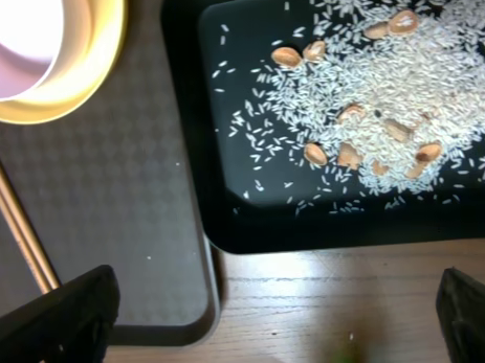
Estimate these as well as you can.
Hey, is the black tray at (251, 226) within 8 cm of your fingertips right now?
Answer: no
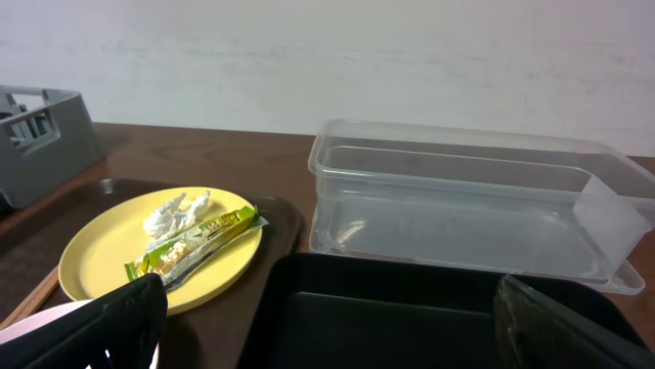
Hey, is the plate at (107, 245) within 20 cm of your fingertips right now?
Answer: no
